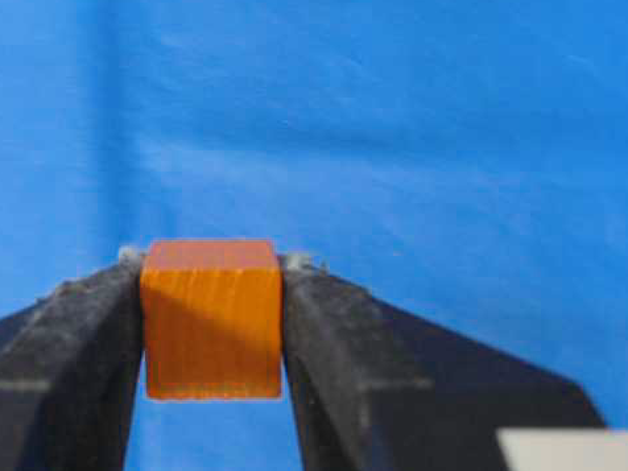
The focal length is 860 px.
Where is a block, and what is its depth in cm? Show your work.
Location: (211, 317)
Edge pixels: (211, 240), (211, 399)
Apparent span = 399 - 240 = 159 px
Actual span ≈ 2.9 cm
Distance from the camera = focal length · actual span / apparent span = 860 · 2.9 / 159 = 15.7 cm
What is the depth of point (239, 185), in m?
0.35
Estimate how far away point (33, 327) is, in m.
0.10
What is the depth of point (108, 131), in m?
0.34
